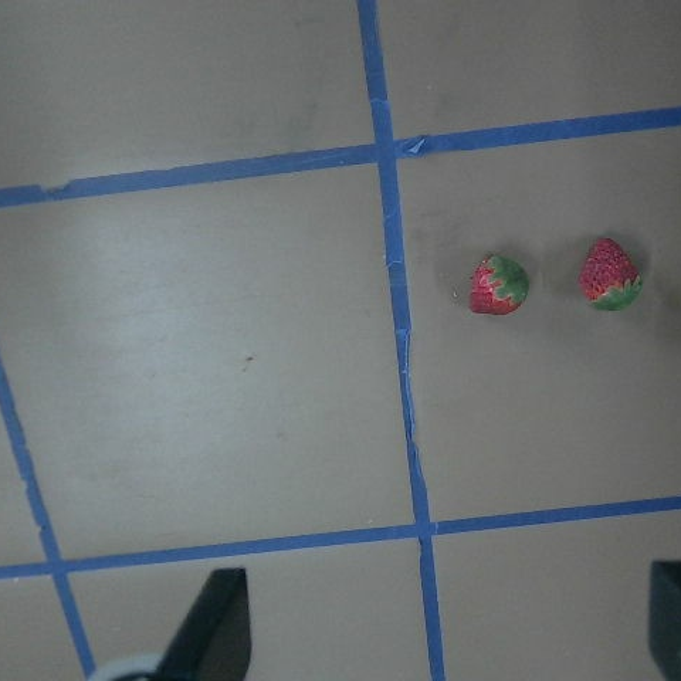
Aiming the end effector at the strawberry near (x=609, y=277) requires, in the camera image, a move up.
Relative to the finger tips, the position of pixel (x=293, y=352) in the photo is higher.
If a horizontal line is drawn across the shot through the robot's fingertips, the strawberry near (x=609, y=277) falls above it.
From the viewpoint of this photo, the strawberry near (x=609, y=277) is 35.0 cm away.
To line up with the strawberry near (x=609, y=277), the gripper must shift right.
